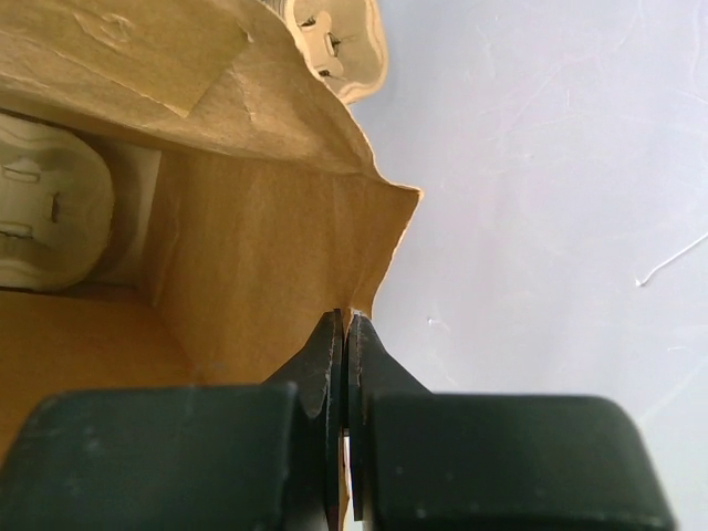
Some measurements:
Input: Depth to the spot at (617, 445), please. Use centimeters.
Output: roughly 3.2 cm
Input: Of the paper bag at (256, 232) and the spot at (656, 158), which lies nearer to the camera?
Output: the paper bag at (256, 232)
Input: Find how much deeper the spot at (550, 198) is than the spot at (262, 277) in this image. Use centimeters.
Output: roughly 15.0 cm
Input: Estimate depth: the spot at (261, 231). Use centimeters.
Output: roughly 18.9 cm
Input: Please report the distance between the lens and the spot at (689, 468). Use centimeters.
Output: roughly 26.5 cm
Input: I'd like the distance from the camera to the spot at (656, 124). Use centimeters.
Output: roughly 28.7 cm
